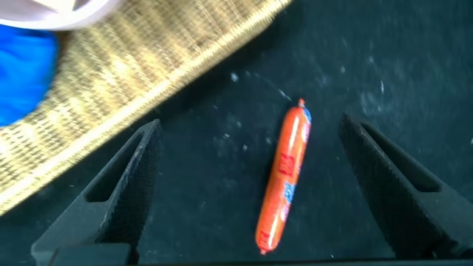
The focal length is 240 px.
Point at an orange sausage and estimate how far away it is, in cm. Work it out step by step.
Position in the image: (296, 125)
Endpoints: (271, 174), (297, 180)
Size in the image = √((297 - 271)² + (180 - 174)²) = 27 px
Real size ≈ 2.9 cm
Distance = focal length · real size / size in the image = 240 · 2.9 / 27 = 25.8 cm
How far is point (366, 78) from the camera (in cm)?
27.9
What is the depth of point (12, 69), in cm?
17.7
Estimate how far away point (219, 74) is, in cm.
26.0
